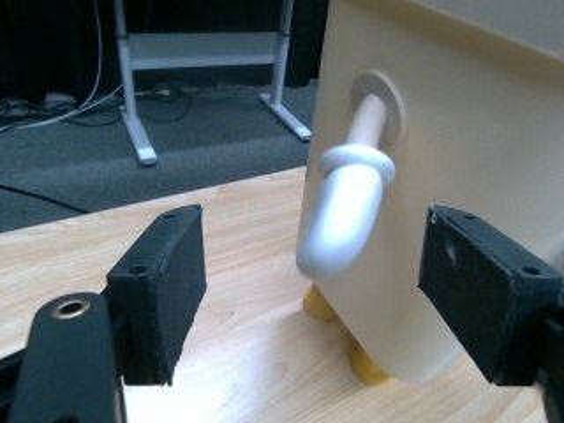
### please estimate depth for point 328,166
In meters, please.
approx. 0.144m

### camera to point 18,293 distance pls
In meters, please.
approx. 0.322m

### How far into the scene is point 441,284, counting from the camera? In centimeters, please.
approx. 9.2cm

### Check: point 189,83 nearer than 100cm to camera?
no

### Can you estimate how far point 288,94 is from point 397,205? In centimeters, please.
approx. 216.6cm

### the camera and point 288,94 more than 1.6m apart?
yes

